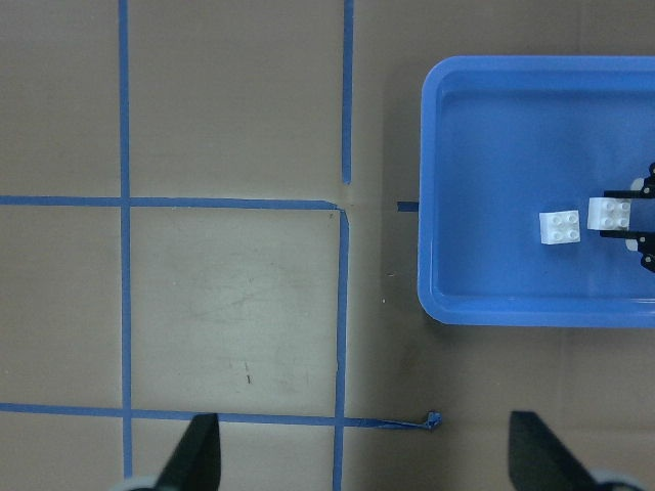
Where do I need to move, side to side and up and down, to be pointing at the white block at column 560, row 225? Reply in plain English.
=> For the TCP to aim directly at the white block at column 560, row 225, the required in-plane correction is 0.218 m to the right and 0.043 m up.
how far do I still have to push forward to be even with the white block at column 560, row 225
Reply in plain English.
=> The fingertips would draw even with the white block at column 560, row 225 after a forward move of 0.329 m.
